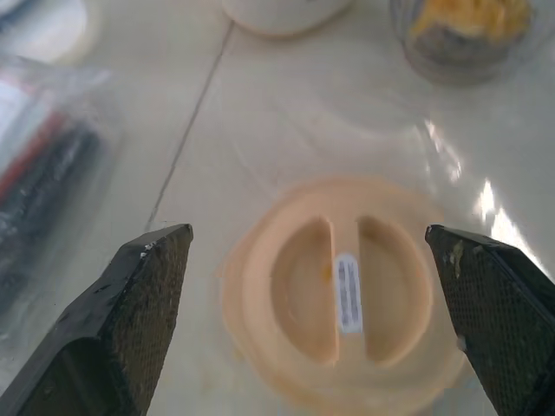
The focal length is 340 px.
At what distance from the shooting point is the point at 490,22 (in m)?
0.20

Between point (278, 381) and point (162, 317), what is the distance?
115 mm

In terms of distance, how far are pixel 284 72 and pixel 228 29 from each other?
7.1cm

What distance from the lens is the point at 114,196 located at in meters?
0.25

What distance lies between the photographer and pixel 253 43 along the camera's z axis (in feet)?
0.92

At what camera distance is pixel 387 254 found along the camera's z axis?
188 millimetres

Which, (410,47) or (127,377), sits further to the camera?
(410,47)

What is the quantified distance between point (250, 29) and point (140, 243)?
0.847ft

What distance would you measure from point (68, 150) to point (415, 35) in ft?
0.84

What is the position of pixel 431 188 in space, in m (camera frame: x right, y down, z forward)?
(0.100, -0.013, 0.217)

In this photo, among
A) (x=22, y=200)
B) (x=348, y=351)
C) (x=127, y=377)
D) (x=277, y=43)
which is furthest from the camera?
(x=277, y=43)

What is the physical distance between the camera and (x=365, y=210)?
0.622 ft

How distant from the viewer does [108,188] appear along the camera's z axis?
0.26 m

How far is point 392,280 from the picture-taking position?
182mm

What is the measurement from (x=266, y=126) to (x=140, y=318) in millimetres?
204

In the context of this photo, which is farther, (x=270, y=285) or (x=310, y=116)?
(x=310, y=116)

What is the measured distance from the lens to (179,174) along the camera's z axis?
25.1cm

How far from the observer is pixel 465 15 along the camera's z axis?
0.20m

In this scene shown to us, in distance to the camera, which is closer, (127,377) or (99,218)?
(127,377)

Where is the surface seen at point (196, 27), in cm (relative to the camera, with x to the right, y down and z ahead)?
(-6.9, -15.9, 29.6)

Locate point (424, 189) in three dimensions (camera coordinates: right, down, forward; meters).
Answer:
(0.096, -0.012, 0.218)

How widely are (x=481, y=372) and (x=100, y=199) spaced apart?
257 mm

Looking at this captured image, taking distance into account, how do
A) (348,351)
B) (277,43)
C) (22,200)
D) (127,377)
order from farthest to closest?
(277,43), (22,200), (348,351), (127,377)
